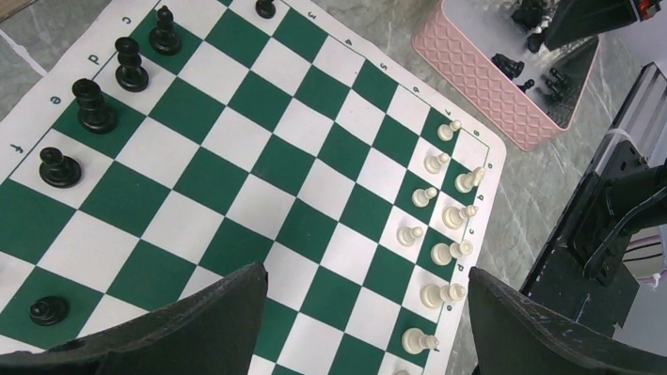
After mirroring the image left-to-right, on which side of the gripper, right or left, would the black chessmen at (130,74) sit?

right

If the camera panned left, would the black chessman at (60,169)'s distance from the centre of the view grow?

no

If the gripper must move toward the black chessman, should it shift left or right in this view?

left

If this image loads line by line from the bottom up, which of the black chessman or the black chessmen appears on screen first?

the black chessman

